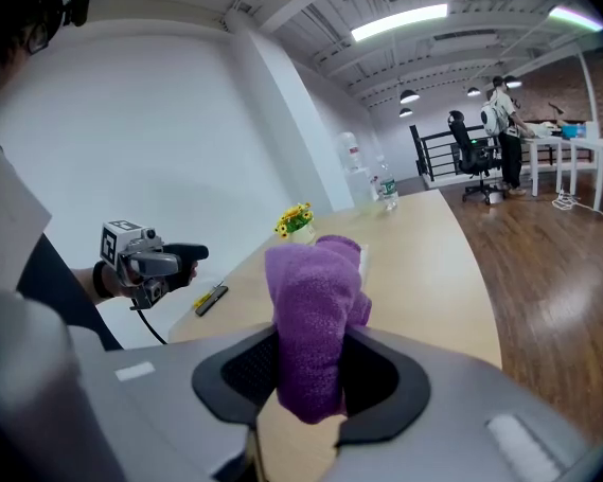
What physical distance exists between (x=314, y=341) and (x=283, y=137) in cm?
147.5

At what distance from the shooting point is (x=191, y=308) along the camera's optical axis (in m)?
0.669

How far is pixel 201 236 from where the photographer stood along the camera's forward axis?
0.794 meters

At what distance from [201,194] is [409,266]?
3.293ft

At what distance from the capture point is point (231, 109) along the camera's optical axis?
0.989m

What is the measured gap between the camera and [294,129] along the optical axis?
1140mm

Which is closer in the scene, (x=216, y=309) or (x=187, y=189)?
(x=216, y=309)

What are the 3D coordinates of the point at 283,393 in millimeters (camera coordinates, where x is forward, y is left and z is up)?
(75, 13, -93)

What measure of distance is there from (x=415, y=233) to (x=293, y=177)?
1.171m

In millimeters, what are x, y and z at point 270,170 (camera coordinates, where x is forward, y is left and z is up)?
(1215, 247, 563)

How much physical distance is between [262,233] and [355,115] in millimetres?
4545

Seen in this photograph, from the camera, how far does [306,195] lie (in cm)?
138.7

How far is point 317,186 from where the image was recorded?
129.4 centimetres

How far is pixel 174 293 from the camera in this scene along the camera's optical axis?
0.643 meters

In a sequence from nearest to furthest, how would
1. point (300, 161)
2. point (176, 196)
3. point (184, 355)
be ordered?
point (184, 355) < point (176, 196) < point (300, 161)

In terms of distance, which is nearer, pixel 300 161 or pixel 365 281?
pixel 365 281

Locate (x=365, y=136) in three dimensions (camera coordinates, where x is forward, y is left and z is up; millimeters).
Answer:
(3786, -1701, 2916)

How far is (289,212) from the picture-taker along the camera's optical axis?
0.687m

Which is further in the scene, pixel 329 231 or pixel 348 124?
pixel 348 124

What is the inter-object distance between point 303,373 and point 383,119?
6.280m

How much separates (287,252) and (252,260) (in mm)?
817

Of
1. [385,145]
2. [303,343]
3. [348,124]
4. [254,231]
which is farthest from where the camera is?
[385,145]

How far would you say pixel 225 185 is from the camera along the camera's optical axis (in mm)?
927
